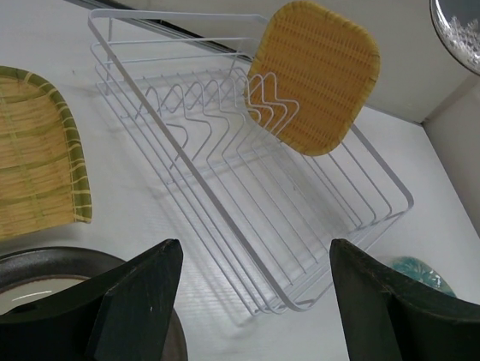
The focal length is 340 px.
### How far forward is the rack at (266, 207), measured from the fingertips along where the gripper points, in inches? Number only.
9.4

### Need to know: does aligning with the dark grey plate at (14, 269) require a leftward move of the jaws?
yep

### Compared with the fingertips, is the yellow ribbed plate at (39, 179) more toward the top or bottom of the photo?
top

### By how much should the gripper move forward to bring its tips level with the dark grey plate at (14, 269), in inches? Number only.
2.3

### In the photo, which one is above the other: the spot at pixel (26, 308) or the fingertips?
the fingertips

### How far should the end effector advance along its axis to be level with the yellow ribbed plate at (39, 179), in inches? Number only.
6.1

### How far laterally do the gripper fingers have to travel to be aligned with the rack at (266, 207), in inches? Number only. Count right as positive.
0.2

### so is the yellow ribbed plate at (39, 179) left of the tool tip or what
yep

